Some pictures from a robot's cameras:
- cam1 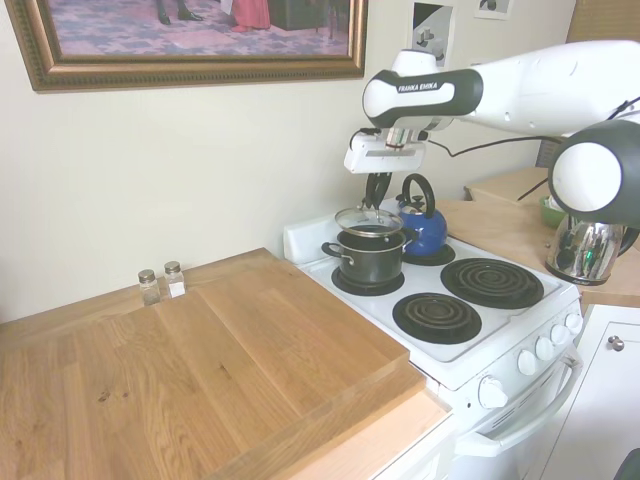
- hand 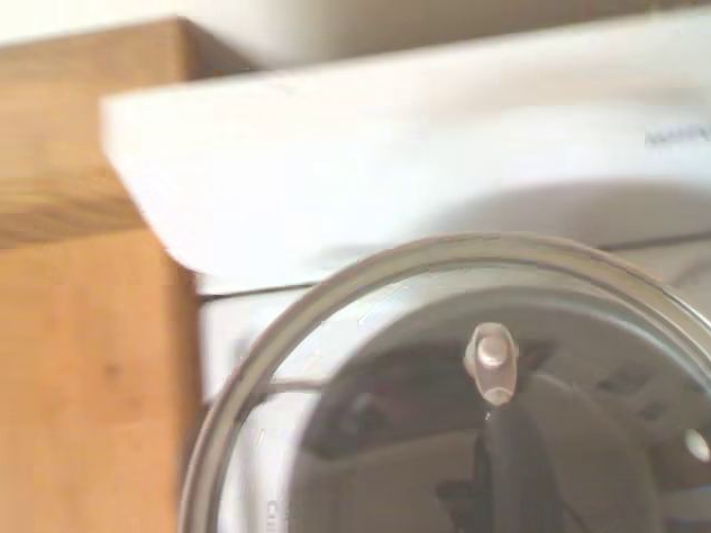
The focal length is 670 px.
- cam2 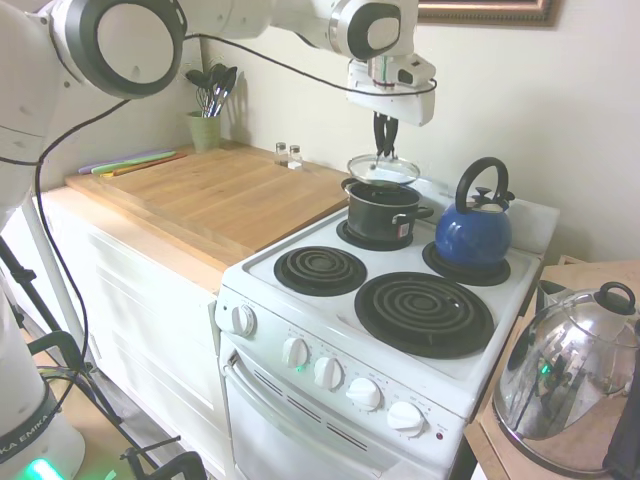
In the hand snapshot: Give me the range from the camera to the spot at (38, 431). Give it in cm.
34.7 centimetres
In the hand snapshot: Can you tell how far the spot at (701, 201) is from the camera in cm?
32.3 centimetres
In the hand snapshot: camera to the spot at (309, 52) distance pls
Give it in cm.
40.4 centimetres
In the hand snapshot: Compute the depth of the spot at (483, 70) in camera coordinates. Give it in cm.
26.8 centimetres
